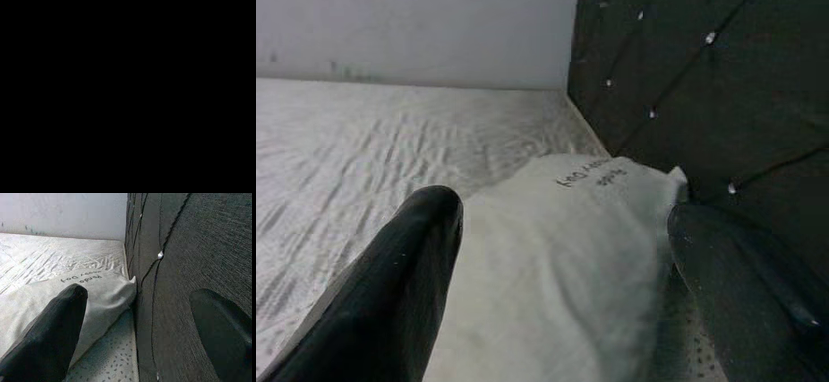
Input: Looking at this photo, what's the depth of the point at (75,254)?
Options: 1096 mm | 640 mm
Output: 1096 mm
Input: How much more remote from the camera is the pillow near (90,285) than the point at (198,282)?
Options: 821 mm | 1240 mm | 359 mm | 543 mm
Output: 359 mm
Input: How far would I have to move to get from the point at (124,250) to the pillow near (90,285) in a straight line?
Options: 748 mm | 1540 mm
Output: 748 mm
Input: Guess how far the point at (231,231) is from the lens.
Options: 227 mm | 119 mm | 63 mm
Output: 119 mm
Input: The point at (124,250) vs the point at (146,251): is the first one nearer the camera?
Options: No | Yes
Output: No
